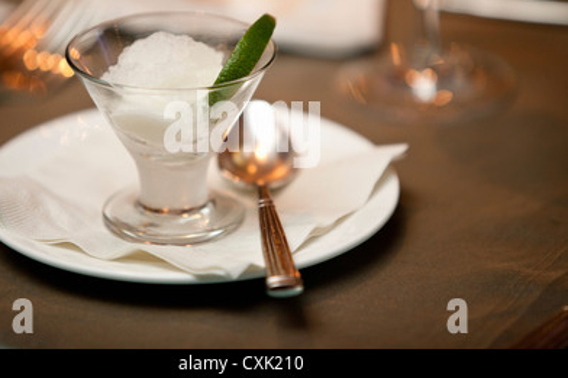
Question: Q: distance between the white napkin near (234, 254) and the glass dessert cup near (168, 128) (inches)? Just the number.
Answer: 1.9

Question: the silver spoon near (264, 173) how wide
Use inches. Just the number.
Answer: 1.1

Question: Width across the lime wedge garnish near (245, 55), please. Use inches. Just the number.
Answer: 0.4

